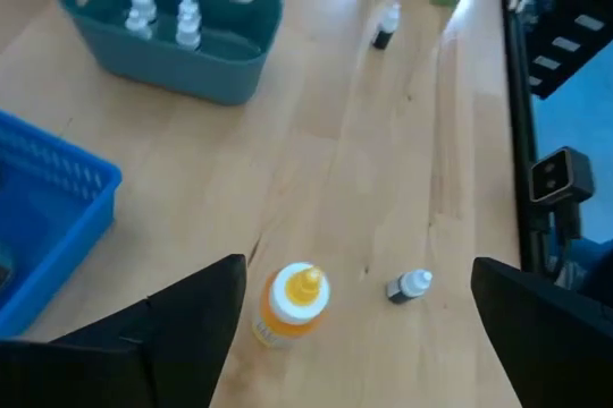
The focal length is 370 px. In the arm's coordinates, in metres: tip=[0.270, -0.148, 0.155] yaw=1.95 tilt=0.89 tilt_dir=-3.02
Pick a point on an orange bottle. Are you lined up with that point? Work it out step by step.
Orange bottle: at (295, 292)
Going straight down, the gripper lands at: (301, 320)
Gap right in the image: about -0.004 m
Gap up in the image: about 0.011 m
Image right, in the arm's axes = (cos(yaw), sin(yaw)) = (cos(1.95), sin(1.95)) = (-0.370, 0.929)
Image up, in the arm's axes = (-sin(yaw), cos(yaw)) = (-0.929, -0.370)
Move = gap right * image right + gap up * image up = -0.004 * (-0.370, 0.929) + 0.011 * (-0.929, -0.370) = (-0.009, -0.008) m
Goal = tip + move = (0.270, -0.148) + (-0.009, -0.008) = (0.261, -0.156) m
Length of the move = sqrt((-0.009)^2 + (-0.008)^2) = 0.012 m
Lined up (within 0.02 m)? 0.012 < 0.02, so yes
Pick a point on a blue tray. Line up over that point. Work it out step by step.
Blue tray: at (45, 213)
Going straight down, the gripper lands at: (301, 320)
Gap right in the image: about -0.158 m
Gap up in the image: about 0.080 m
Image right, in the arm's axes = (cos(yaw), sin(yaw)) = (cos(1.95), sin(1.95)) = (-0.370, 0.929)
Image up, in the arm's axes = (-sin(yaw), cos(yaw)) = (-0.929, -0.370)
Move = gap right * image right + gap up * image up = -0.158 * (-0.370, 0.929) + 0.080 * (-0.929, -0.370) = (-0.016, -0.176) m
Goal = tip + move = (0.270, -0.148) + (-0.016, -0.176) = (0.254, -0.324) m
Length of the move = sqrt((-0.016)^2 + (-0.176)^2) = 0.177 m
Lined up before the move (within 0.02 m)? 0.177 >= 0.02, so no
